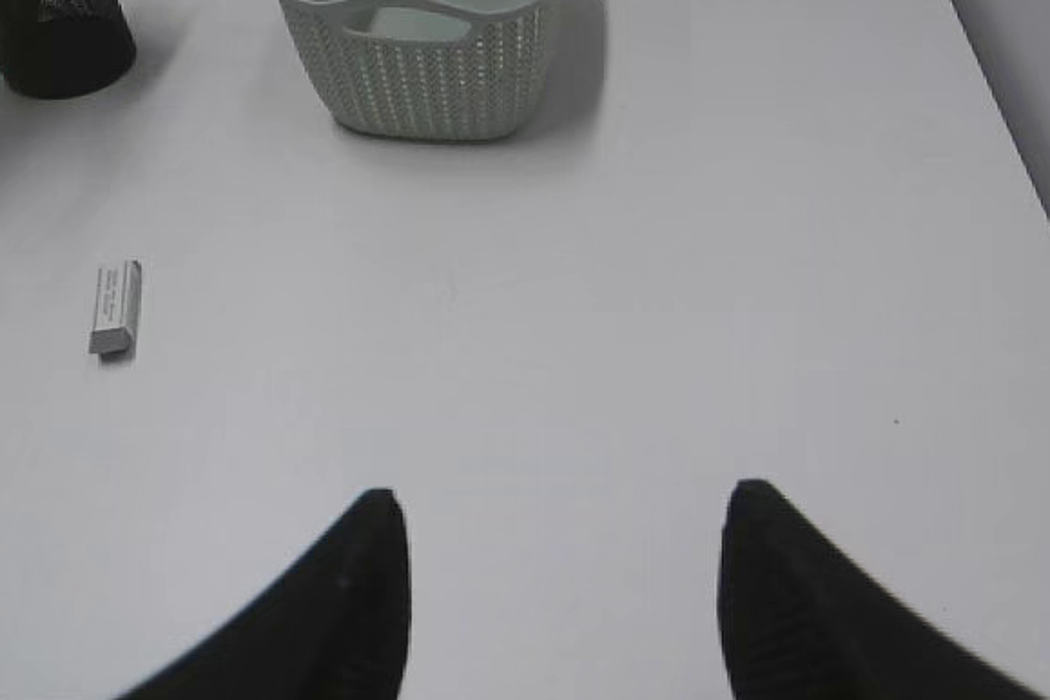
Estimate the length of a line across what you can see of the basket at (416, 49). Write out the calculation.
Physical size ≈ 13.6 cm
Edges: (298, 52), (552, 52)
Size in the image = 552 − 298 = 254 px
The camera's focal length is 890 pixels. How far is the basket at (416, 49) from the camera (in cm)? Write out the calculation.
Distance = focal length × physical size ÷ size in the image = 890 × 13.6 ÷ 254 = 47.7 cm
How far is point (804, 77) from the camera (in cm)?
56.0
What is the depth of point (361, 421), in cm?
39.6
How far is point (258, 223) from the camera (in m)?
0.47
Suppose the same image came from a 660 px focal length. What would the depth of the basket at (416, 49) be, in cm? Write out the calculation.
Distance = focal length × physical size ÷ size in the image = 660 × 13.6 ÷ 254 = 35.3 cm
